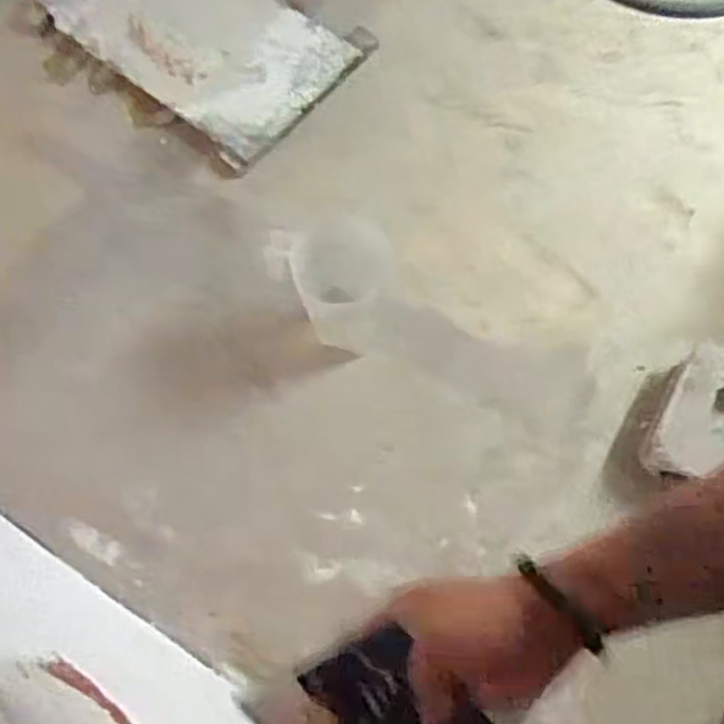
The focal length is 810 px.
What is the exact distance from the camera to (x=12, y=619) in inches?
43.39

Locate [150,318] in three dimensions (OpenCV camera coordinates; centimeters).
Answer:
(-32.4, -6.8, 123.6)

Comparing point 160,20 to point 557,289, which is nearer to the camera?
point 557,289

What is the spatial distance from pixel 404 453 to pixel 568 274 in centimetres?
38.6

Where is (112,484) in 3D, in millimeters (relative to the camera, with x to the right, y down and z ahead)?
(-358, 174, 1171)

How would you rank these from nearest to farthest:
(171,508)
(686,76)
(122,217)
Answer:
(171,508), (122,217), (686,76)

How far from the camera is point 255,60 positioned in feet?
4.44

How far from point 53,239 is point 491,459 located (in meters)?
0.75

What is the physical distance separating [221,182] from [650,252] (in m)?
0.70

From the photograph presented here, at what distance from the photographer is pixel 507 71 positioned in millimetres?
1404

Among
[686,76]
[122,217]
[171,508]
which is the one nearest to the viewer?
[171,508]

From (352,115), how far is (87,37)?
0.50 metres

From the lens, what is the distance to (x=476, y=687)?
0.43 metres

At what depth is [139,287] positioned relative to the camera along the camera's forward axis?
4.081 feet

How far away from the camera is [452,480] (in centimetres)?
116.5

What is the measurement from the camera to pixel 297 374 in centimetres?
120.8

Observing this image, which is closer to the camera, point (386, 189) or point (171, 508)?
point (171, 508)

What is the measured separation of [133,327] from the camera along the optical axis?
123.5 centimetres

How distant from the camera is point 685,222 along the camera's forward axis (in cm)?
128.5

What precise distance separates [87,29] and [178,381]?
0.69 meters

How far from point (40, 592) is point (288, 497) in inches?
14.13

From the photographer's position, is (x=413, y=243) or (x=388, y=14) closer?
(x=413, y=243)

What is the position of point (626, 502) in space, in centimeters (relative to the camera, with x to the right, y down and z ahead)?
(36.2, 19.1, 112.2)
